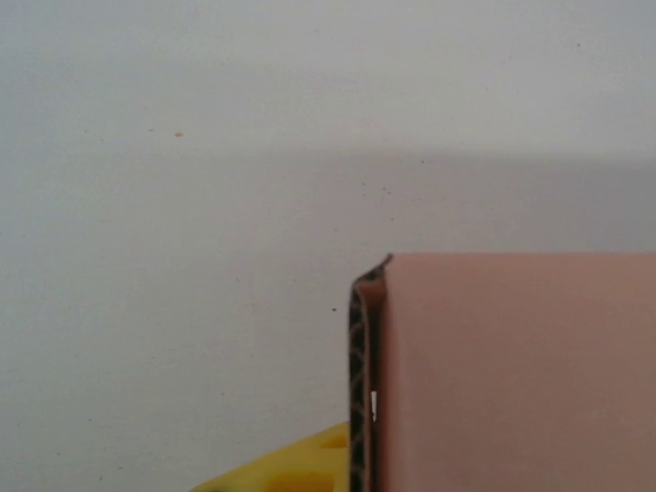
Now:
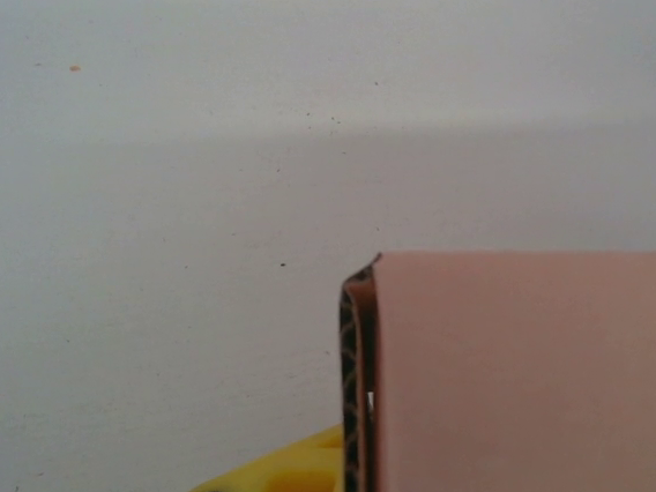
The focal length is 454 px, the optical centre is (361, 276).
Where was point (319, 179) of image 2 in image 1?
[363, 243]
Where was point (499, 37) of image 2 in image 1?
[524, 132]
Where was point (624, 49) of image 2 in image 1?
[634, 148]
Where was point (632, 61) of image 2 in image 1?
[641, 159]
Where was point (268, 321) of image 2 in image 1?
[311, 362]
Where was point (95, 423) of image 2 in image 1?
[161, 435]
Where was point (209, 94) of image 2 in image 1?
[277, 165]
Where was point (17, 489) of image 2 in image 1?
[95, 484]
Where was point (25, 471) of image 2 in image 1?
[102, 470]
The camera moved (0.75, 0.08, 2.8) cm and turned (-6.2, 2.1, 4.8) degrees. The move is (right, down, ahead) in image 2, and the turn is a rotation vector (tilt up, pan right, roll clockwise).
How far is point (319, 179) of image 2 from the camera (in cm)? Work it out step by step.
Match in image 1: (363, 243)
Lens distortion: small
Corrected for the turn = (363, 243) rotated by (6.2, -2.1, -4.8) degrees = (341, 194)
Shift in x = 341 - 319 = 22 px
Pixels from centre = 341 - 361 = -20 px
Depth = (focal length * move right - pixels from centre * move ahead) / shift = (454 * 0.75 - (-20) * 2.8) / 22 = (340.5 - (-56)) / 22 = 396.5 / 22 = 18.0 cm
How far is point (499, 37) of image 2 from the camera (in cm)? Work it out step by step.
Match in image 1: (524, 132)
Lens distortion: small
Corrected for the turn = (524, 132) rotated by (6.2, -2.1, -4.8) degrees = (497, 65)
Shift in y = 65 - 37 = 28 px
Pixels from centre = 65 - 276 = -211 px
Depth = (focal length * move down - pixels from centre * move ahead) / shift = (454 * 0.08 - (-211) * 2.8) / 28 = (36.32 - (-590.8)) / 28 = 627.12 / 28 = 22.4 cm
